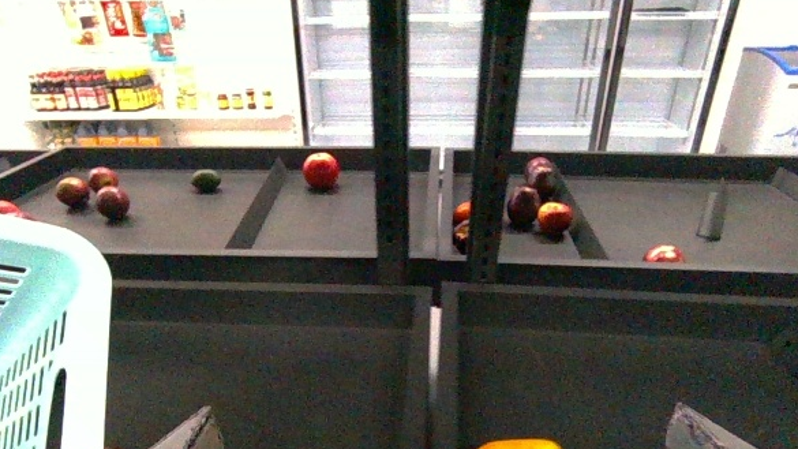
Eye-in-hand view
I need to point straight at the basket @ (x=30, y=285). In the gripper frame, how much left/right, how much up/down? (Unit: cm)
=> The gripper should go 24 cm to the left and 10 cm down.
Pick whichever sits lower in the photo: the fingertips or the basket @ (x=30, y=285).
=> The fingertips are lower in the photo.
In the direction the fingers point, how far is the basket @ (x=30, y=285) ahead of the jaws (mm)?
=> 228 mm in the pointing direction.
